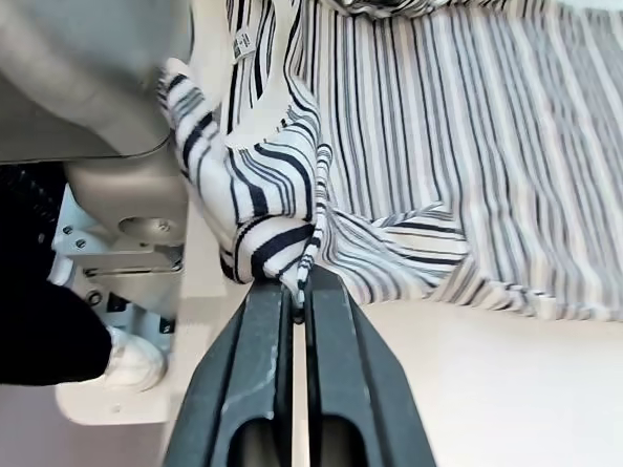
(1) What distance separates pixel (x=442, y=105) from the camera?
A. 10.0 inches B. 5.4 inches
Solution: A.
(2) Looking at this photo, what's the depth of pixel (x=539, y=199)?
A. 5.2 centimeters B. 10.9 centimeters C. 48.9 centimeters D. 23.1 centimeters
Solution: D.
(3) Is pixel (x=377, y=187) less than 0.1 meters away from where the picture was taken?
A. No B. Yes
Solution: A.
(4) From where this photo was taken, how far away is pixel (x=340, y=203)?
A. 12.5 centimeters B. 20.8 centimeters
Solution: B.
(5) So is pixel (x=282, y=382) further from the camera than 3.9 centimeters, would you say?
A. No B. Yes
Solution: B.
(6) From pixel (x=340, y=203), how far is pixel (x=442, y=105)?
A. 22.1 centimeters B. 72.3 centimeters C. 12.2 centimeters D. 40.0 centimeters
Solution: C.
